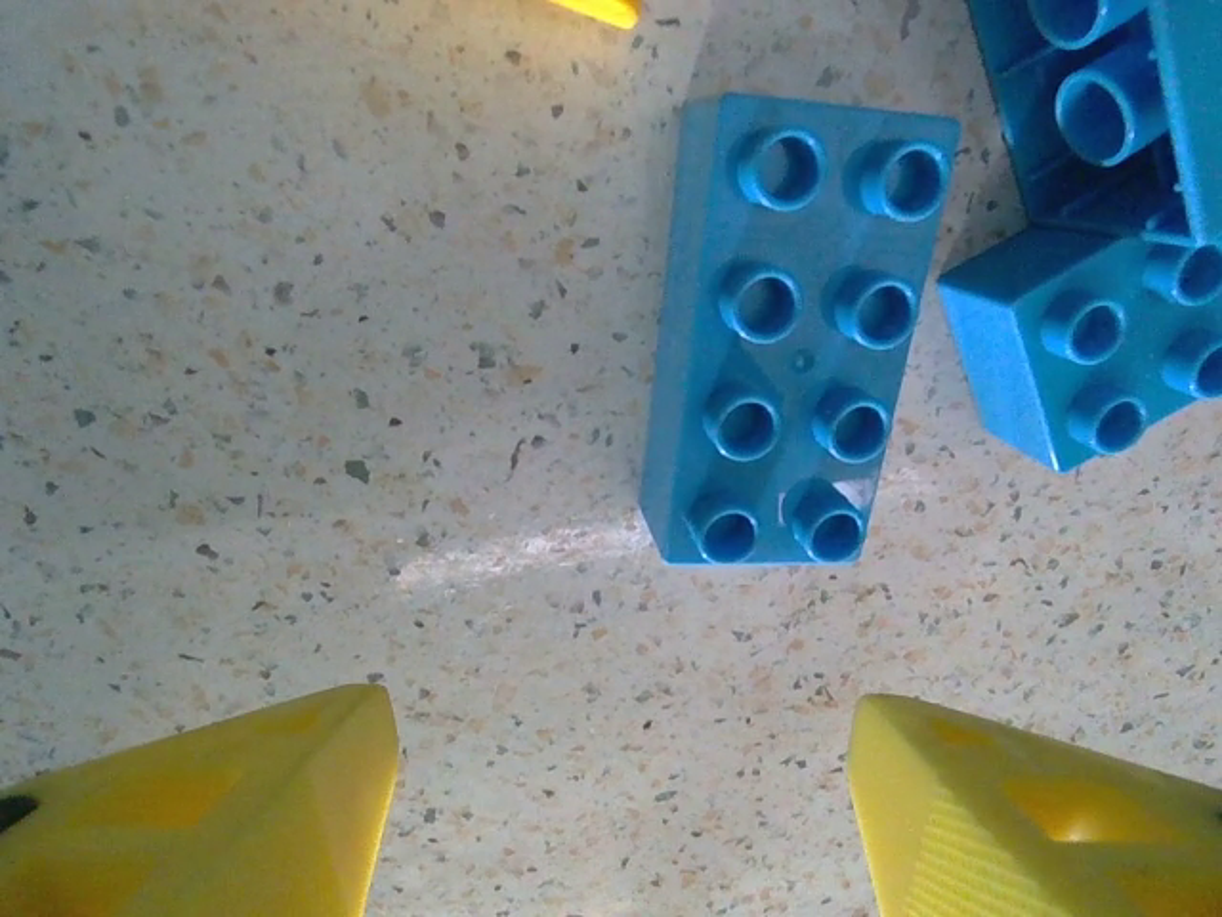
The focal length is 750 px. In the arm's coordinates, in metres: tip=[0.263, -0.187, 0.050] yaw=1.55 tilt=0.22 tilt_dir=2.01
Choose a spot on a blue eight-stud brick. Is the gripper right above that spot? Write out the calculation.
Blue eight-stud brick: at (793, 411)
Spot straight below the gripper: (578, 572)
Gap right in the picture ≈ 0.027 m
Gap up in the picture ≈ 0.035 m
Picture right, in the arm's axes = (cos(yaw), sin(yaw)) = (cos(1.55), sin(1.55)) = (0.021, 1.000)
Picture up, in the arm's axes = (-sin(yaw), cos(yaw)) = (-1.000, 0.021)
Move = gap right * picture right + gap up * picture up = 0.027 * (0.021, 1.000) + 0.035 * (-1.000, 0.021) = (-0.034, 0.028) m
Goal = tip + move = (0.263, -0.187) + (-0.034, 0.028) = (0.229, -0.159) m
Distance to move = sqrt((-0.034)^2 + 0.028^2) = 0.044 m
Lined up (within 0.02 m)? 0.044 >= 0.02, so no
